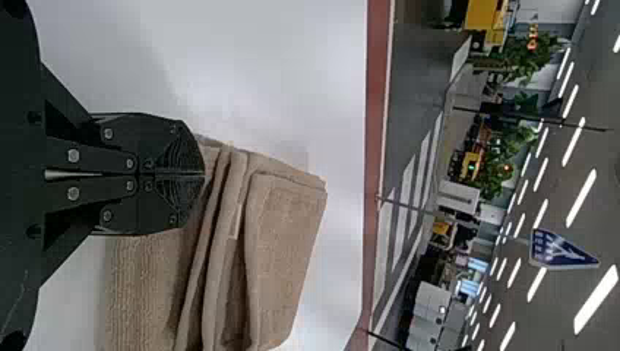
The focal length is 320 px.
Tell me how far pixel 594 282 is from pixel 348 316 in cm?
531.1

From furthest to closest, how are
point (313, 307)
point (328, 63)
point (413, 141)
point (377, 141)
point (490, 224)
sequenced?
point (490, 224), point (413, 141), point (377, 141), point (313, 307), point (328, 63)

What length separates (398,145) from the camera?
13.529ft

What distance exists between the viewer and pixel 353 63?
43.7cm

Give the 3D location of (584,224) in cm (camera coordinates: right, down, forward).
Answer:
(463.9, 85.2, 530.6)

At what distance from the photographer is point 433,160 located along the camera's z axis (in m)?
6.688

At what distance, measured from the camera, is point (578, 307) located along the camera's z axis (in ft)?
14.737

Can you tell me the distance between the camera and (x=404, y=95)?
3768 millimetres

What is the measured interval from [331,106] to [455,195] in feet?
26.111

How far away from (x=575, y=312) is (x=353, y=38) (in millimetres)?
5963

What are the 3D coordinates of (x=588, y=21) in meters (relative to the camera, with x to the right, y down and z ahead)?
(8.664, -4.767, 9.782)

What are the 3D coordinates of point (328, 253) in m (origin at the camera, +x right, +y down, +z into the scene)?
(0.031, 0.135, 0.537)

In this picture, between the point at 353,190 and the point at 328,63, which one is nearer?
the point at 328,63

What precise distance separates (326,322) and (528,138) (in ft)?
47.293

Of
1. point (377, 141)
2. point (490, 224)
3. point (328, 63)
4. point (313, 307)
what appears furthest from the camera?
point (490, 224)

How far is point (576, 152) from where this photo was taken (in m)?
6.914

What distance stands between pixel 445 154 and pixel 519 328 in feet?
13.417

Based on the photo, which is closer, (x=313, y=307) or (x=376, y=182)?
(x=313, y=307)

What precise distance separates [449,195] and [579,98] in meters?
4.332

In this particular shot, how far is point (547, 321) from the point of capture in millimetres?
5293

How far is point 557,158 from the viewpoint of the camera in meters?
8.308

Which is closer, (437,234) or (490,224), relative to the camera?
(437,234)

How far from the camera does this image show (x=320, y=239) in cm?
49.2
